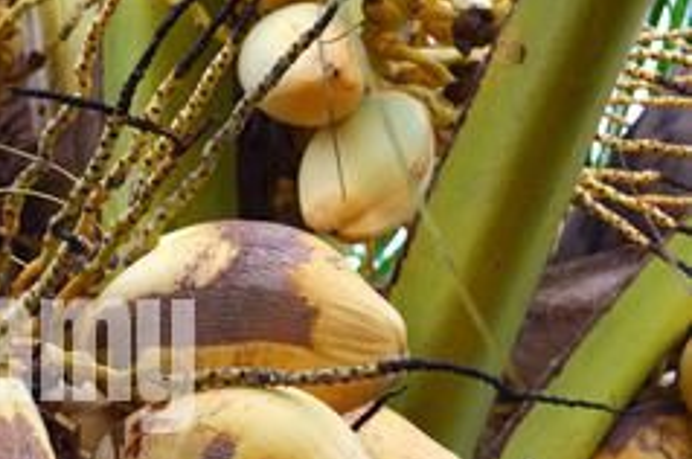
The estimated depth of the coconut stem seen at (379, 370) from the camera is 186 cm.
